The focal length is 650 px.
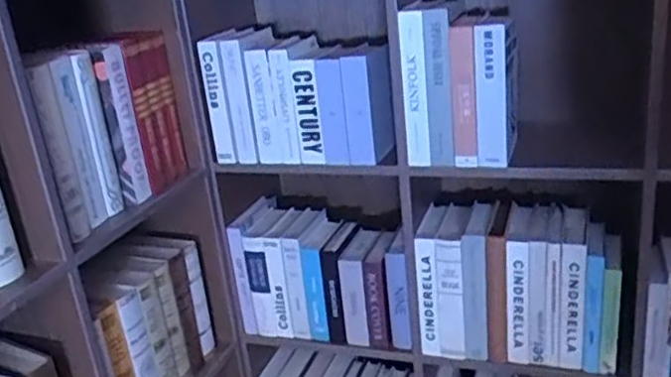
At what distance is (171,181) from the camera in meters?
1.19

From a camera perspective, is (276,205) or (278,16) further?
(276,205)

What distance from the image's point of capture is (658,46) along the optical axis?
0.95 metres

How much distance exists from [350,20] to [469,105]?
0.41m

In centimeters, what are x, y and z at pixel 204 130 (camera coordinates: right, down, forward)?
(-25.0, -11.1, 125.2)

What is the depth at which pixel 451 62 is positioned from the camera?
1.06m

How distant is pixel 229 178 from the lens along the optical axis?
1325 millimetres

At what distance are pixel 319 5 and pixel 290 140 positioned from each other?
327 millimetres

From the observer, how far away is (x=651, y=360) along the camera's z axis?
1153 mm

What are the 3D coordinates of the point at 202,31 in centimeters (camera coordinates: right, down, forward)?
(-24.5, -29.1, 121.1)

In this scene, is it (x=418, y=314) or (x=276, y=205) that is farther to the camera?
(x=276, y=205)

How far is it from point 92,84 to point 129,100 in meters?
0.07

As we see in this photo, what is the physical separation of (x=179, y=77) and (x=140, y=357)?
1.662ft

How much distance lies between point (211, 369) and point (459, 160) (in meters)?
0.68

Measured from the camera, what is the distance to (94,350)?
3.439 feet

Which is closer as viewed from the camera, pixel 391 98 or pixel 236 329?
pixel 391 98

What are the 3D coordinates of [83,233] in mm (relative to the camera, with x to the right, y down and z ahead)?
(-391, 70, 1019)

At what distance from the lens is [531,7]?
1243 mm

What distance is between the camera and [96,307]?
1.11 meters

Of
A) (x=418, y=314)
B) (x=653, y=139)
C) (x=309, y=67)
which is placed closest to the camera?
(x=653, y=139)

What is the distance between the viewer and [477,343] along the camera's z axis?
4.160 feet

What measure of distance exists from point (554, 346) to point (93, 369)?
2.655 ft

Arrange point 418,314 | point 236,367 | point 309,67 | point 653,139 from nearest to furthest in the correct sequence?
point 653,139
point 309,67
point 418,314
point 236,367
